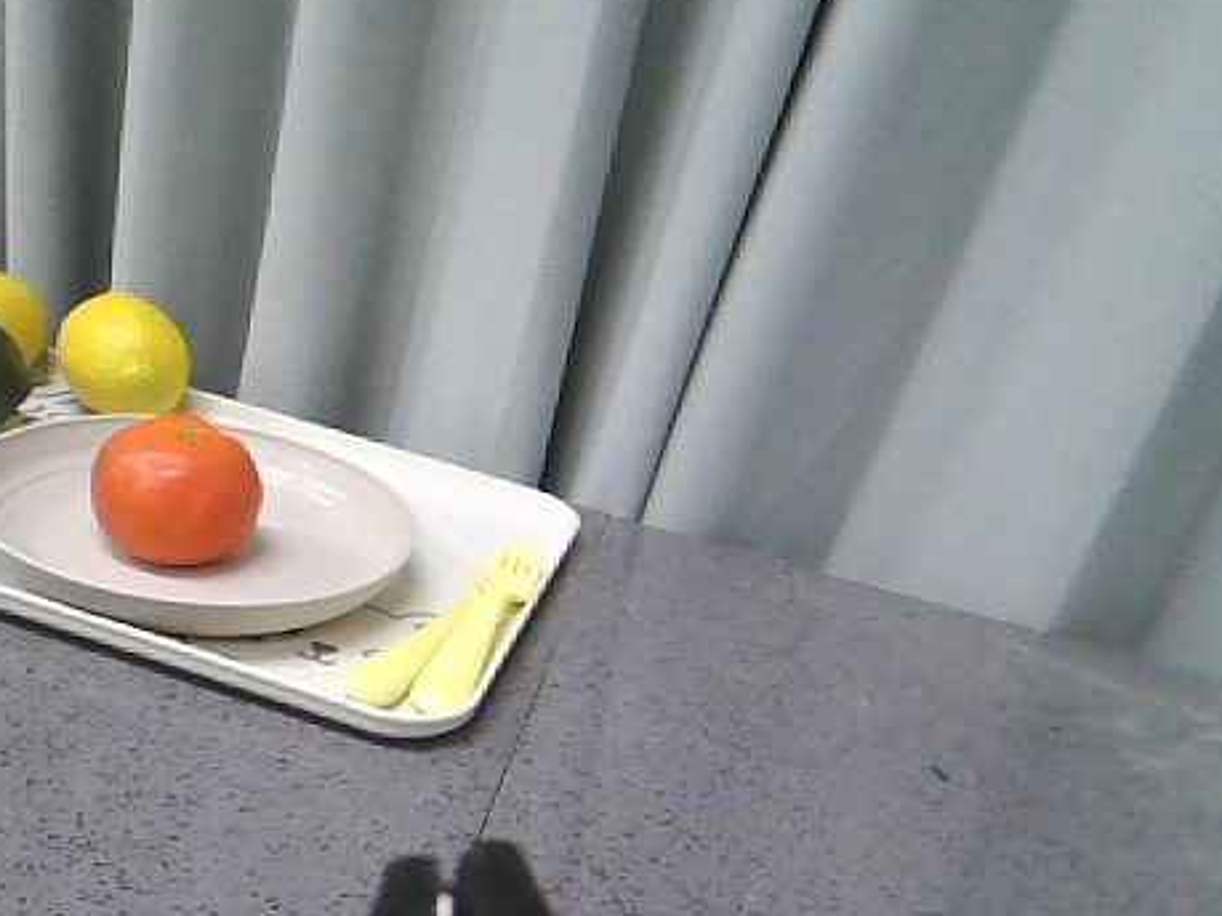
What width must the gripper clear to close on the orange located at [177, 488]? around 71 mm
Tell me how far into the scene the plate located at [331, 541] sits, measured from the camera. around 637 mm
